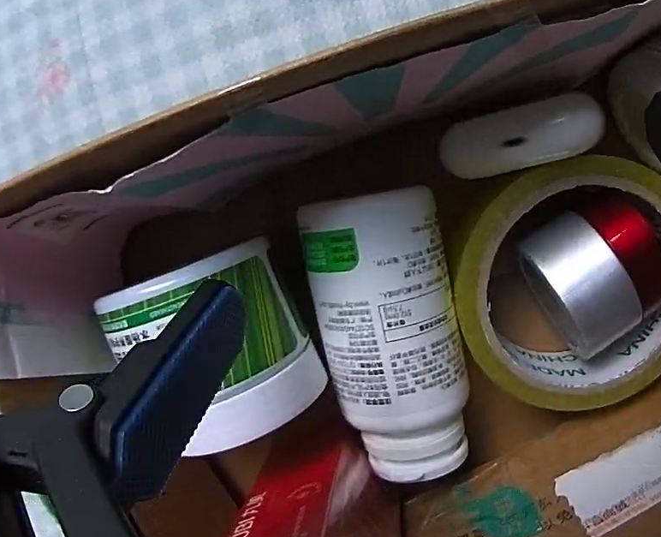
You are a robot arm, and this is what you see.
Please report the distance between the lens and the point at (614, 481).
15.7 cm
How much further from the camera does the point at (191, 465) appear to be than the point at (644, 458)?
5.2 cm
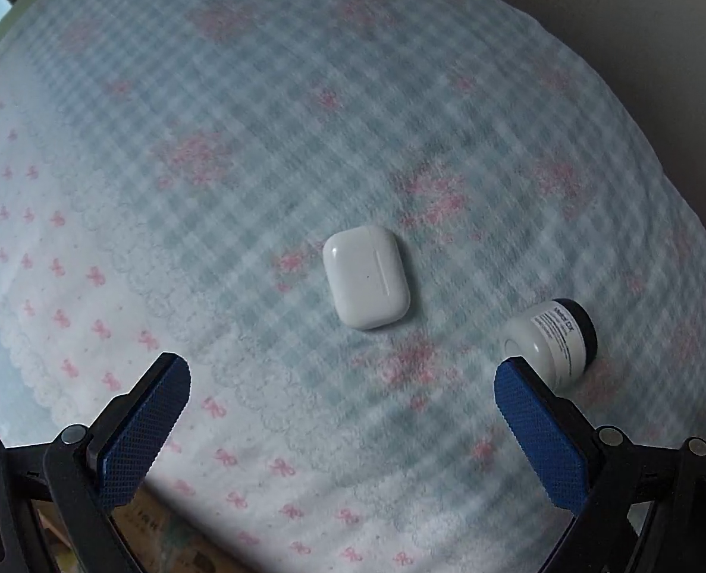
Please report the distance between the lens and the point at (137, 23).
21.1 cm
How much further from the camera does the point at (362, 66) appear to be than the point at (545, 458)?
14.6 cm
